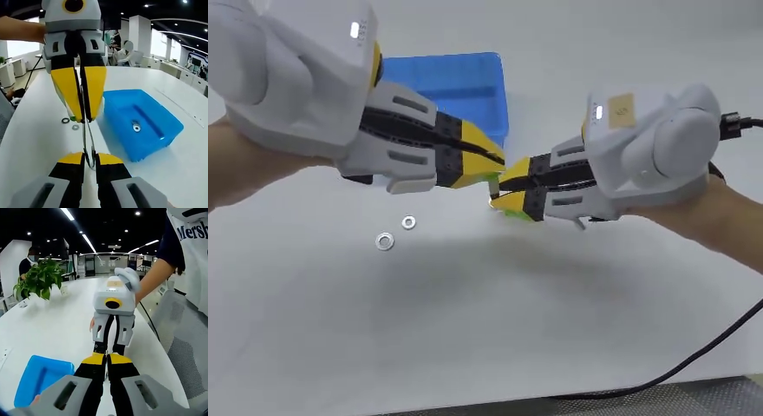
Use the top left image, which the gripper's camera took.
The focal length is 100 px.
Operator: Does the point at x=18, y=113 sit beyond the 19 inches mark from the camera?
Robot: Nope
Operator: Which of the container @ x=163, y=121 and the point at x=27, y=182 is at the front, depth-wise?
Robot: It looks like the point at x=27, y=182 is nearer.
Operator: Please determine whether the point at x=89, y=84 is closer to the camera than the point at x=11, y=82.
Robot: Yep
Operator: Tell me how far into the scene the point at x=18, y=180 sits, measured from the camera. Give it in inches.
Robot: It's roughly 3.3 inches from the lens.
